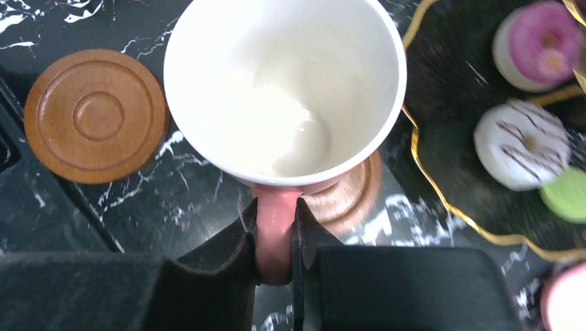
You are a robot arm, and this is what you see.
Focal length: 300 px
Depth comparison of the brown saucer and the pink cup: the farther is the brown saucer.
The physical width of the white doughnut at (526, 145) comes out to 6.9 centimeters.
The white doughnut at (526, 145) appears at a camera distance of 23.3 centimeters.
In this image, the depth of the pink doughnut at (542, 41) is roughly 23.4 centimeters.
